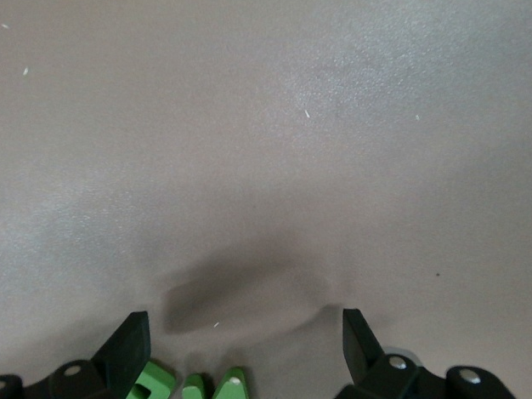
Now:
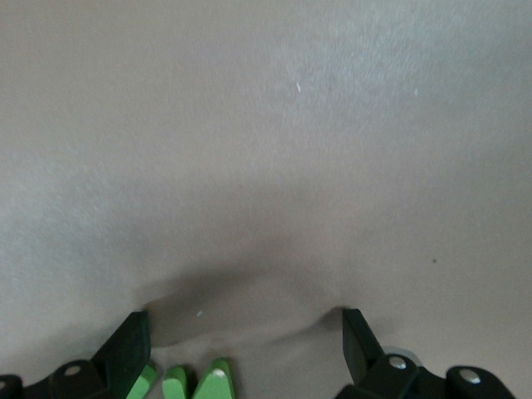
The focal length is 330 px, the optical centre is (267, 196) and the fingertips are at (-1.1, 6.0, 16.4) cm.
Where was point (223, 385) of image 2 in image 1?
[239, 392]
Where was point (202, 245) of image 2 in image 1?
[207, 245]
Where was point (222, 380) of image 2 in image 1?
[238, 387]
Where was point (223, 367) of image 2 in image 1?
[238, 376]
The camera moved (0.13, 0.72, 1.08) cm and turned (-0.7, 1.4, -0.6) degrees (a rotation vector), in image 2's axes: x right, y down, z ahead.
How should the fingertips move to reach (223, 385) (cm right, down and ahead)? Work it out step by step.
In image 1: (239, 392)
Lens distortion: small
Corrected for the turn = (239, 392) rotated by (0.7, -1.4, 0.6) degrees = (229, 387)
Disparity in x = 229 − 223 = 6 px, too small to triangulate
Depth ≈ 14.5 cm
Right of the camera = (x − centre x) × depth / focal length = (223 − 267) × 14.5 / 330 = -1.9 cm
Down from the camera = (y − centre y) × depth / focal length = (385 − 196) × 14.5 / 330 = 8.3 cm
Offset = (right, down, depth) − fingertips = (-1.9, 8.3, 14.5) − (-1.1, 6.0, 16.4) = (-0.8, 2.3, -1.9) cm
Between the fingers? no
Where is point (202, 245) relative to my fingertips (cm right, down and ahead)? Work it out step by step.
In image 1: (207, 245)
Lens distortion: small
Corrected for the turn = (207, 245) rotated by (0.7, -1.4, 0.6) degrees = (198, 240)
Disparity in y = 240 − 245 = -5 px, too small to triangulate
Depth ≈ 14.4 cm
Right of the camera = (x − centre x) × depth / focal length = (202 − 267) × 14.4 / 330 = -2.8 cm
Down from the camera = (y − centre y) × depth / focal length = (245 − 196) × 14.4 / 330 = 2.1 cm
Offset = (right, down, depth) − fingertips = (-2.8, 2.1, 14.4) − (-1.1, 6.0, 16.4) = (-1.7, -3.9, -2.0) cm
Between the fingers? no
